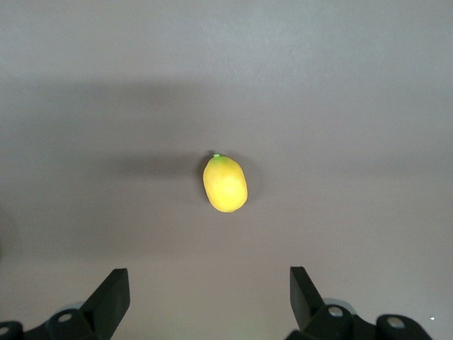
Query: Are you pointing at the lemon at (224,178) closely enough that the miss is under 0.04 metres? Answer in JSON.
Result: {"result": true}
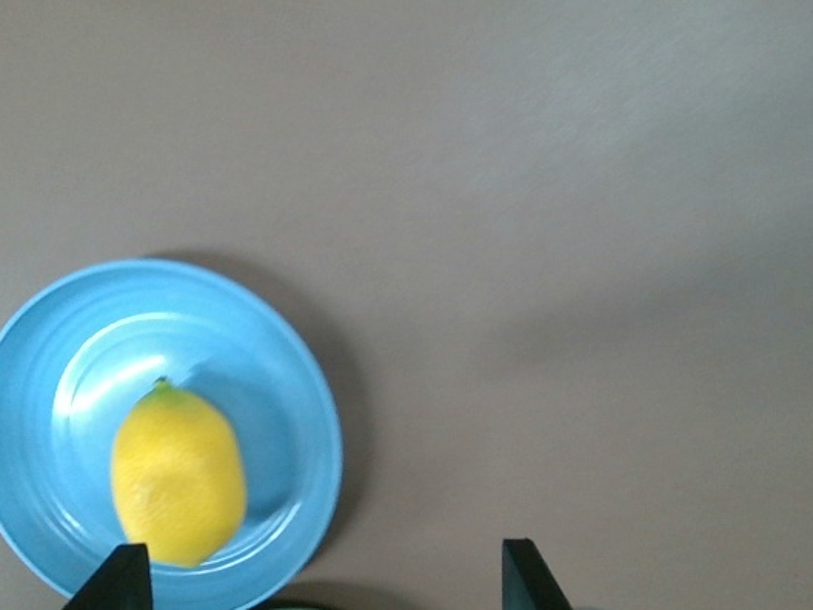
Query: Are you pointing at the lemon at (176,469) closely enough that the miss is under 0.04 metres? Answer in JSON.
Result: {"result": false}
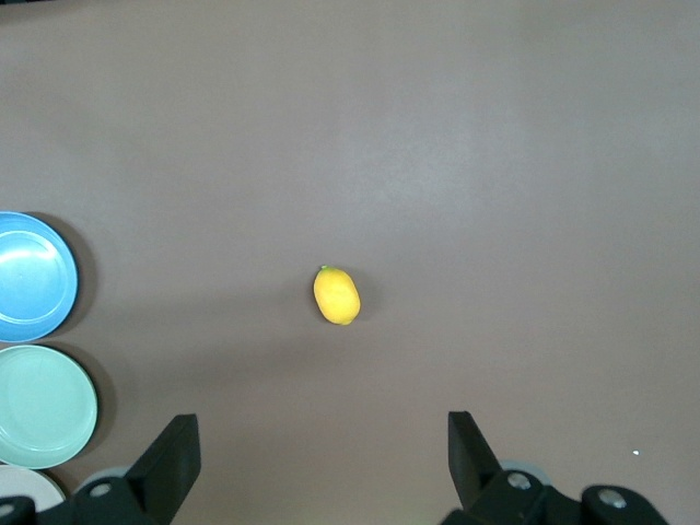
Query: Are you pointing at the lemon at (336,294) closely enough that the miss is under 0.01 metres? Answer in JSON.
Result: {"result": false}
